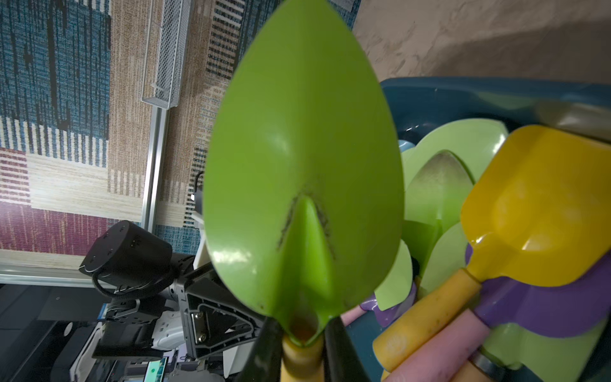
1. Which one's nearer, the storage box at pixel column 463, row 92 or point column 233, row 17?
I'd say the storage box at pixel column 463, row 92.
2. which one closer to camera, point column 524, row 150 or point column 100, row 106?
Point column 524, row 150, by the look of it.
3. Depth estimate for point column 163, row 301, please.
It's roughly 273 mm from the lens.
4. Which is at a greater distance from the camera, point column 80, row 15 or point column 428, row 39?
Probably point column 80, row 15.
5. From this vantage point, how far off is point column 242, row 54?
Roughly 538 mm from the viewpoint.
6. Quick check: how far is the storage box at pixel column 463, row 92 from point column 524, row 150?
They're about 53 mm apart.
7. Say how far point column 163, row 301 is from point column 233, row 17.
Approximately 564 mm.
